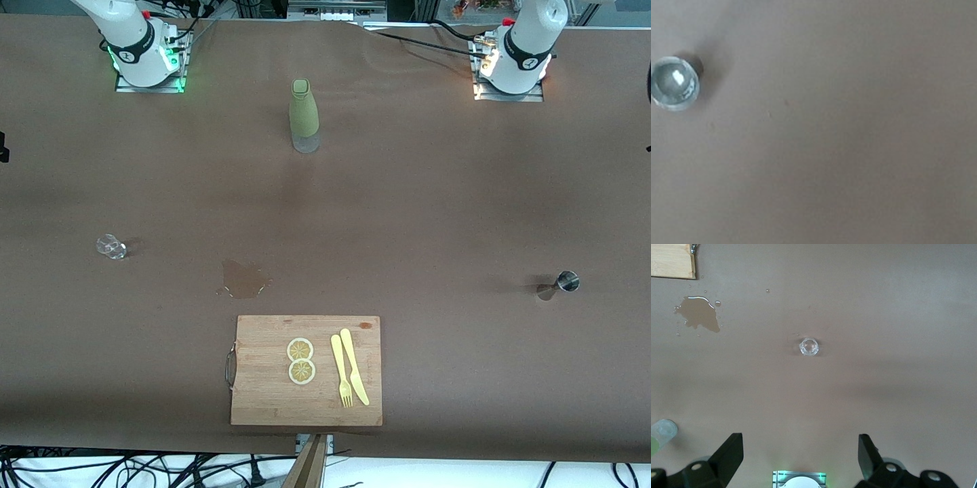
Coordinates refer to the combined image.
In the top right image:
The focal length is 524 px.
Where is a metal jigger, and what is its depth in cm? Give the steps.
Location: (671, 83)
Edge pixels: (673, 57), (673, 110)
Size in pixels = 110 − 57 = 53 px
Physical size ≈ 5.9 cm
Distance = focal length × physical size ÷ size in pixels = 524 × 5.9 ÷ 53 = 58.3 cm
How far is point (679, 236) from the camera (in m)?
0.637
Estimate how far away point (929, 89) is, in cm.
65.9
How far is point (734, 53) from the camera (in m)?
0.614
